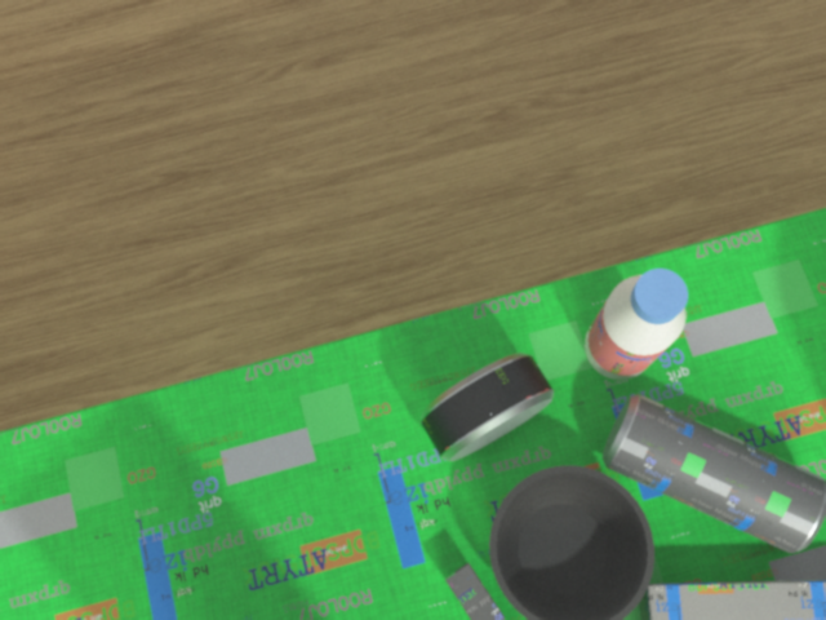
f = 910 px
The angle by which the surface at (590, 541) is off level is 0°.
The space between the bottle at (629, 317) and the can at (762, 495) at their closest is 0.016 metres.
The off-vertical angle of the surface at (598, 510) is 37°.
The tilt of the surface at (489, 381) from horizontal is 6°.
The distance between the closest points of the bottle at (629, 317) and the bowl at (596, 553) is 0.072 metres.
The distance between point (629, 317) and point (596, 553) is 0.169 metres.
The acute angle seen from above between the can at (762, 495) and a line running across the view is 26°.
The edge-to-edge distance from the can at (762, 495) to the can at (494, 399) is 0.046 metres.
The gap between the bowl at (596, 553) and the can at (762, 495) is 0.010 metres.
